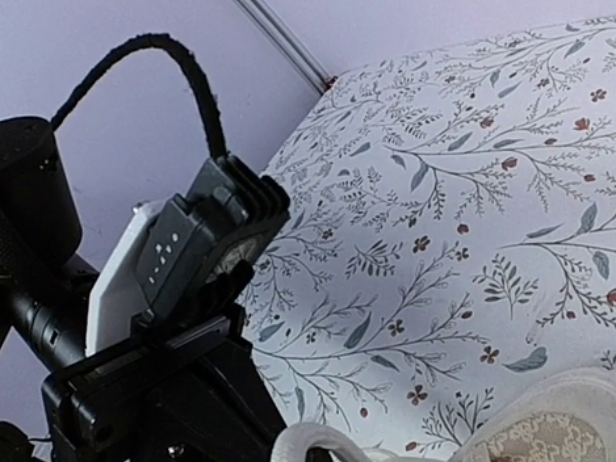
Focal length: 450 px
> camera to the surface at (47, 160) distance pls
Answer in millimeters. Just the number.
165
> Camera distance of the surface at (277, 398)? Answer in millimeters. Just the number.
359
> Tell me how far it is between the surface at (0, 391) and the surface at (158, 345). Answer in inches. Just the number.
25
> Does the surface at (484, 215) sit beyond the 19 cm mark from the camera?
Yes.
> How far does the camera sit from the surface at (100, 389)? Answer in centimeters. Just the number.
13
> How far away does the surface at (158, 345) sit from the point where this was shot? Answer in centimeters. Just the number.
16
